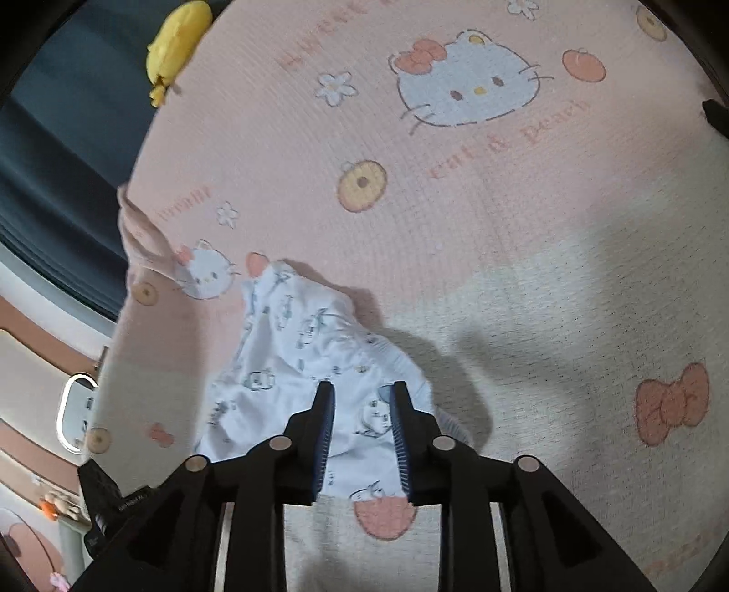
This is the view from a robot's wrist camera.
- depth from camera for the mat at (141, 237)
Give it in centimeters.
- Its depth is about 52.3 cm.
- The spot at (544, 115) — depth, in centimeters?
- The depth is 21.1 cm.
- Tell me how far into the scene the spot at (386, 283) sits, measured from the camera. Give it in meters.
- Roughly 0.286 m from the viewpoint.
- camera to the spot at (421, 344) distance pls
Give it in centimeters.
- Maybe 23.0 cm.
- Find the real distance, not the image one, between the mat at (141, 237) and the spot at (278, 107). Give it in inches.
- Roughly 19.3 in in a straight line.
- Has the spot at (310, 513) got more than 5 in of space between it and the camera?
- yes
